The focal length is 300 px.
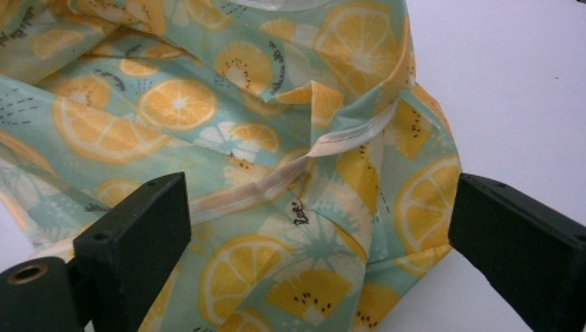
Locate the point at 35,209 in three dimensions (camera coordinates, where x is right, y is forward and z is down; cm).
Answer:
(-12.2, 14.1, 2.1)

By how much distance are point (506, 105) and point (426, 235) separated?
0.162m

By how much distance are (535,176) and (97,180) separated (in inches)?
9.75

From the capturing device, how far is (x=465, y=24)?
0.291 m

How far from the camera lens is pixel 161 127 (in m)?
0.192

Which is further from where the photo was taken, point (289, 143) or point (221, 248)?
point (289, 143)

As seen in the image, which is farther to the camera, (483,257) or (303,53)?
(303,53)

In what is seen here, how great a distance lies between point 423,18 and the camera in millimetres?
291

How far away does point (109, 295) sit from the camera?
0.188 feet

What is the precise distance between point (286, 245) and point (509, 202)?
6.2cm

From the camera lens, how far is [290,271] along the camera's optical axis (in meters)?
0.102

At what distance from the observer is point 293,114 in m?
0.192

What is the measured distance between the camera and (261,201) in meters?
0.100

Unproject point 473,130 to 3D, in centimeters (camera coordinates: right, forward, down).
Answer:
(12.8, 21.1, -2.5)

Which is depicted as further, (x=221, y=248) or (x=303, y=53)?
(x=303, y=53)

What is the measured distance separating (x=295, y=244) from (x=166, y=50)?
0.204 meters

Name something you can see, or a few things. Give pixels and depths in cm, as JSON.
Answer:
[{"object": "bag", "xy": [208, 104], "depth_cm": 20.8}]

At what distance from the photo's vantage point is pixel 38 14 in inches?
8.00
